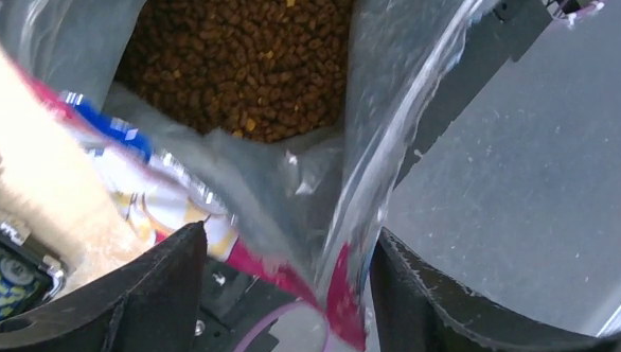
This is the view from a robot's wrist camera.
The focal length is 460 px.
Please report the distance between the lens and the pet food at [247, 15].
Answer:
Its depth is about 26.9 cm.
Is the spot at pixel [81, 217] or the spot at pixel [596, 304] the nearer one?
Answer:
The spot at pixel [81, 217] is nearer.
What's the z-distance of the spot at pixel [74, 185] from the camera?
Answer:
37.6 cm, roughly.
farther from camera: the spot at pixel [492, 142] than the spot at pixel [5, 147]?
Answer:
Yes.
